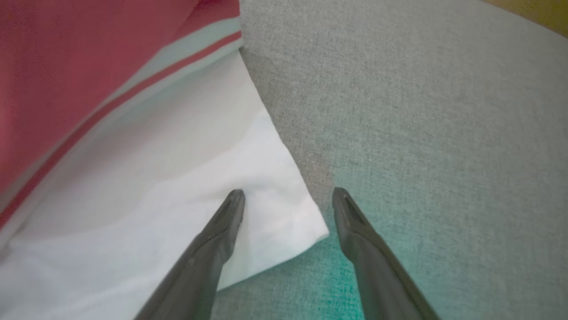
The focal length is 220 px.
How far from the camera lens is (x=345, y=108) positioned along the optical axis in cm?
12.9

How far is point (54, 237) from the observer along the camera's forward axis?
0.295ft

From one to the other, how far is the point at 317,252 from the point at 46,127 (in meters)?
0.118

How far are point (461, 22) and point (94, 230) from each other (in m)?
0.294

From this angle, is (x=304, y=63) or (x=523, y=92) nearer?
(x=304, y=63)

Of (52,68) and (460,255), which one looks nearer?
(52,68)

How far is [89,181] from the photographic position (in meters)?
0.101

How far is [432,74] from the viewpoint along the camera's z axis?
0.486ft

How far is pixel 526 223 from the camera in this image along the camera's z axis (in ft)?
0.407

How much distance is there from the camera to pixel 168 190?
0.335 feet

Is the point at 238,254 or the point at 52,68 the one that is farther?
the point at 238,254

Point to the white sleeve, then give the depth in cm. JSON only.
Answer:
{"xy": [155, 187], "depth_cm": 10.2}

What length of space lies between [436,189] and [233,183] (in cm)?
11.2

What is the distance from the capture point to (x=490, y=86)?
15.4cm

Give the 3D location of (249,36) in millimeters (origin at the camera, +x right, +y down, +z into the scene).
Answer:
(-22, -89, 137)

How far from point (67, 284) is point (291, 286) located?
94 mm

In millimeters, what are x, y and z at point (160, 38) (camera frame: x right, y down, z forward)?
(-49, -55, 85)

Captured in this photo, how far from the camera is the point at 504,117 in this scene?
0.480 feet
